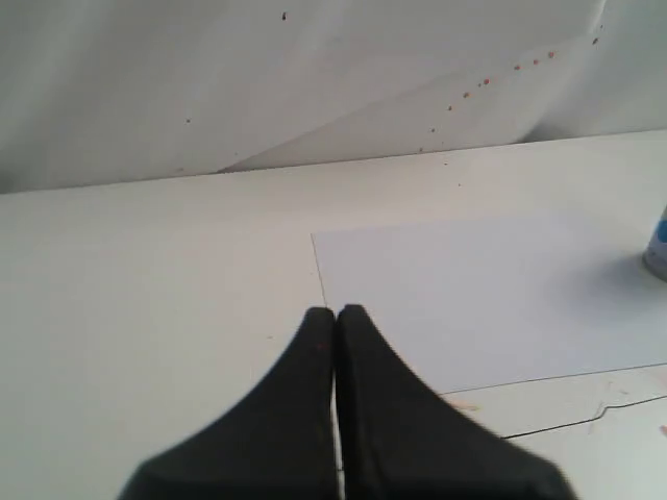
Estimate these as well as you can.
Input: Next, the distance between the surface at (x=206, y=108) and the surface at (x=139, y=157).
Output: They're about 104 millimeters apart.
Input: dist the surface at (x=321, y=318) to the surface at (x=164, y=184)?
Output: Looks like 568 millimeters.
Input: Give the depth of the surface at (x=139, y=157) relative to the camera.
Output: That's 618 millimeters.
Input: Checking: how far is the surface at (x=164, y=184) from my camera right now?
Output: 633 millimeters.
